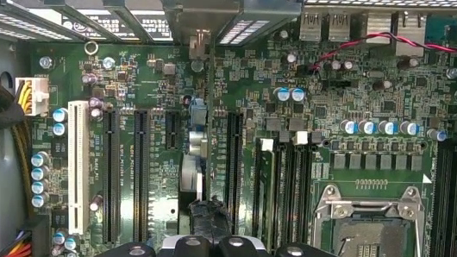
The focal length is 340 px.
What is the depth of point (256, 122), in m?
0.226
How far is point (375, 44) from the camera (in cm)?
20.1
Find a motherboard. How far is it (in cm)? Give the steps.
Location: (316, 155)
Edges: (33, 143), (435, 161)
Span in the image = sqrt((435 - 33)^2 + (161 - 143)^2) = 402 px
Actual span: about 27.3 cm
Depth = focal length * actual span / span in the image = 340 * 27.3 / 402 = 23.1 cm
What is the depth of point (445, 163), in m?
0.227
